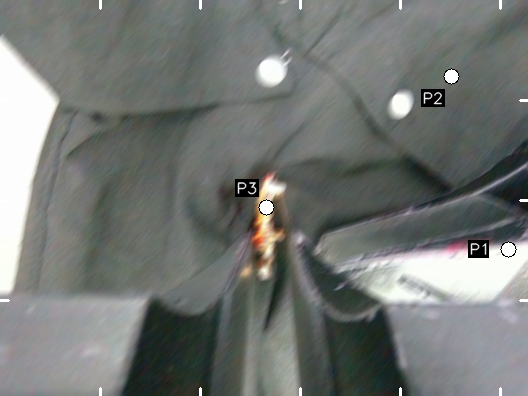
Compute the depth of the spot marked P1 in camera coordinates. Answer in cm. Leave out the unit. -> 10.4
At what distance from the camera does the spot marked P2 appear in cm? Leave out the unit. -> 15.5
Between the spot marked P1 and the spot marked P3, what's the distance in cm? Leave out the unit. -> 9.4
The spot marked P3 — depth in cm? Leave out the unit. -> 15.2
